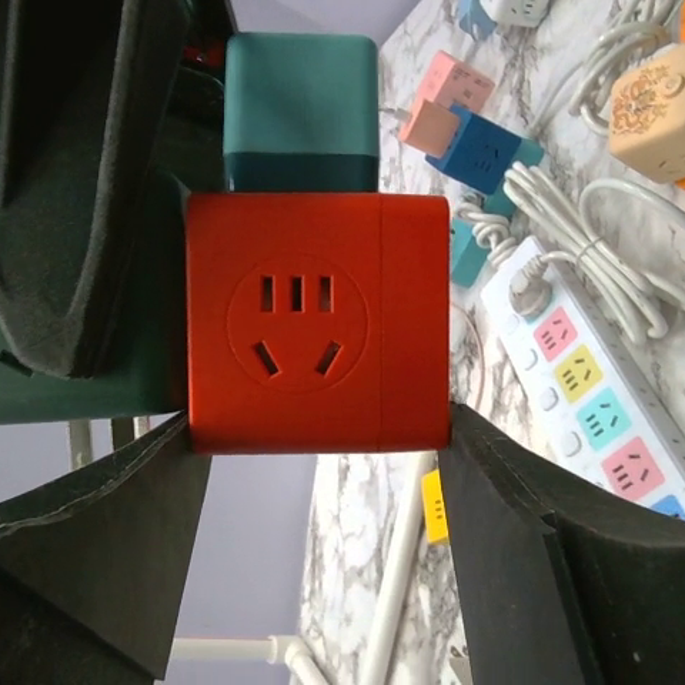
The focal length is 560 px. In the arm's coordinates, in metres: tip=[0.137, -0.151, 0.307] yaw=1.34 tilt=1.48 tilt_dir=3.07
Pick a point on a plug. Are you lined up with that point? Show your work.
Plug: pixel (678, 127)
Going straight down, the gripper lands at: (329, 419)
Offset right in the image ≈ 0.028 m
Offset up in the image ≈ 0.209 m
Image right, in the arm's axes = (cos(yaw), sin(yaw)) = (cos(1.34), sin(1.34)) = (0.229, 0.973)
Image up, in the arm's axes = (-sin(yaw), cos(yaw)) = (-0.973, 0.229)
Move = offset right · image right + offset up · image up = 0.028 · (0.229, 0.973) + 0.209 · (-0.973, 0.229) = (-0.197, 0.075) m
Target = tip + move = (0.137, -0.151) + (-0.197, 0.075) = (-0.060, -0.076) m
Length of the move = √((-0.197)² + 0.075²) = 0.211 m
Lined up (within 0.02 m)? 0.211 ≥ 0.02, so no
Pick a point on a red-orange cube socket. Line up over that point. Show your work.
Red-orange cube socket: pixel (318, 291)
Going straight down, the gripper lands at: (329, 419)
Offset right in the image ≈ 0.032 m
Offset up in the image ≈ 0.016 m
Image right, in the arm's axes = (cos(yaw), sin(yaw)) = (cos(1.34), sin(1.34)) = (0.229, 0.973)
Image up, in the arm's axes = (-sin(yaw), cos(yaw)) = (-0.973, 0.229)
Move = offset right · image right + offset up · image up = 0.032 · (0.229, 0.973) + 0.016 · (-0.973, 0.229) = (-0.008, 0.035) m
Target = tip + move = (0.137, -0.151) + (-0.008, 0.035) = (0.129, -0.116) m
Length of the move = √((-0.008)² + 0.035²) = 0.036 m
Lined up already (within 0.02 m)? 0.036 ≥ 0.02, so no
